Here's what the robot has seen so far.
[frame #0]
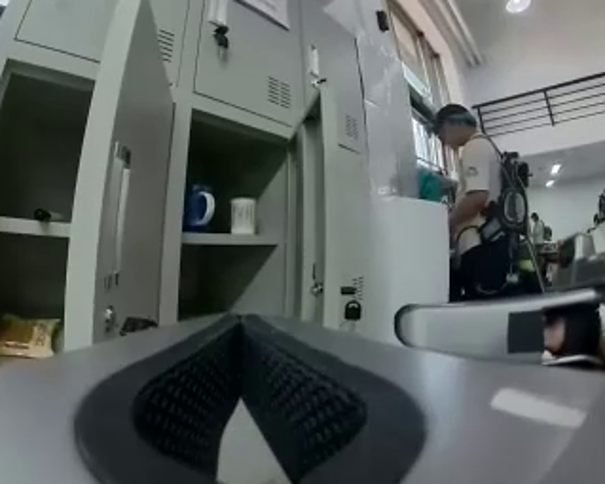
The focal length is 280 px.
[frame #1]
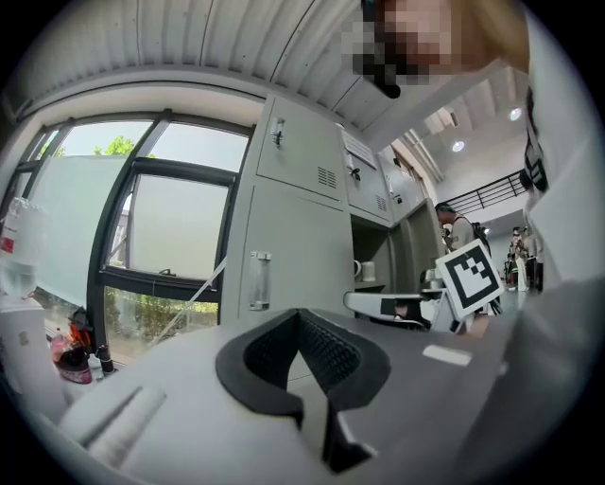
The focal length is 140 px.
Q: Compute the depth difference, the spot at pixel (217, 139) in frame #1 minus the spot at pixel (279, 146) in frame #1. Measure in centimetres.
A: ~69.3 centimetres.
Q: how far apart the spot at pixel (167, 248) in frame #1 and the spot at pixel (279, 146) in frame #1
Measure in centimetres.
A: ~97.4 centimetres.
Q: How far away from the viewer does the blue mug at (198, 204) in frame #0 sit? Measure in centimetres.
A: ~49.6 centimetres.
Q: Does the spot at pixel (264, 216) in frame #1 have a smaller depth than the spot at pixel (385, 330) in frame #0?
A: Yes.
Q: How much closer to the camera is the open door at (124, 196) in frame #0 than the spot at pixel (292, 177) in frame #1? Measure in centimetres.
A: 15.3 centimetres.
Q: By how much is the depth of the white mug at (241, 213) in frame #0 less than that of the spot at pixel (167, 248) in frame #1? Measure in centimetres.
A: 15.9 centimetres.
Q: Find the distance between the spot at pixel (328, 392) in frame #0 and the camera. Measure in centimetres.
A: ~7.5 centimetres.
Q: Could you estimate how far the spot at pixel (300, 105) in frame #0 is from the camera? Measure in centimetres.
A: ~61.9 centimetres.
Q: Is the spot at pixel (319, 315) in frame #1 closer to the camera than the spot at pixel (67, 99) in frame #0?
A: Yes.
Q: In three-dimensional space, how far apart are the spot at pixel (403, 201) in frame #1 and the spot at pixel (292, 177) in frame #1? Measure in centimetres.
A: ~68.9 centimetres.
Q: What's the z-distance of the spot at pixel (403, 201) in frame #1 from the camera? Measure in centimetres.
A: ~68.9 centimetres.
